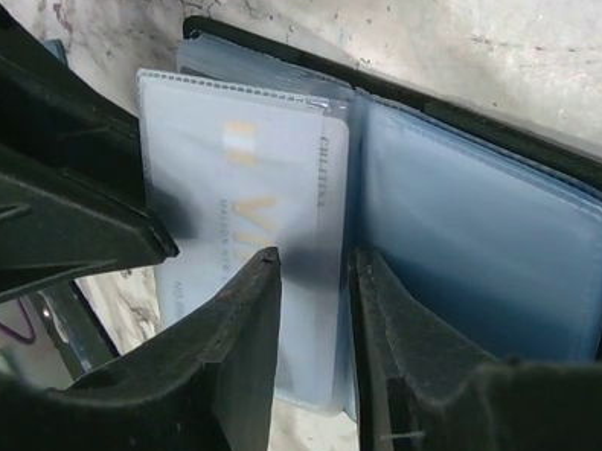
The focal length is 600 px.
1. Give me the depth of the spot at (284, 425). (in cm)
23.1
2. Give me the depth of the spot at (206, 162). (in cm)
15.1
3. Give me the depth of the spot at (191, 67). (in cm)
16.9
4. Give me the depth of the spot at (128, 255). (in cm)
15.7
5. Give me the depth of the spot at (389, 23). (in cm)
12.5
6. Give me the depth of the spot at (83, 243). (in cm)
15.9
